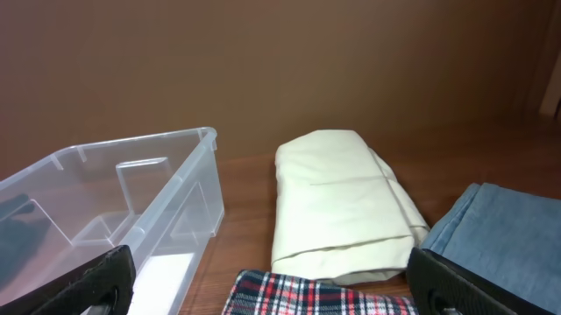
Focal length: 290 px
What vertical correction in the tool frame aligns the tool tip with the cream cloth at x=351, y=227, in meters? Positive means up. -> -0.136
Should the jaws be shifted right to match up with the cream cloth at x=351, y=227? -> Yes
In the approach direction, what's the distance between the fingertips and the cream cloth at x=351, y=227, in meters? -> 0.190
